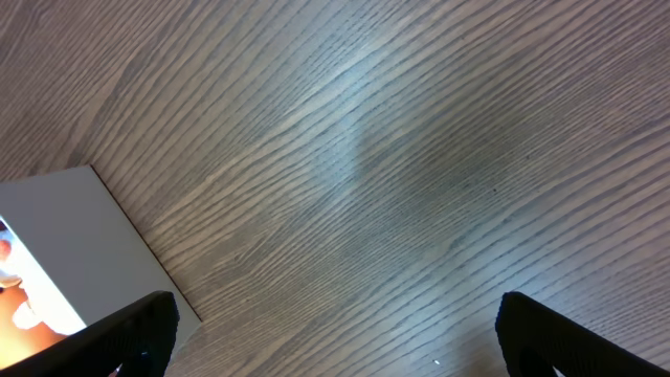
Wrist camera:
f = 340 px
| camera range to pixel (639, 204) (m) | 0.25 |
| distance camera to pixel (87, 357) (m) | 0.06 |
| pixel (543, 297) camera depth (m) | 0.28 |
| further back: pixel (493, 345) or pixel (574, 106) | pixel (493, 345) |
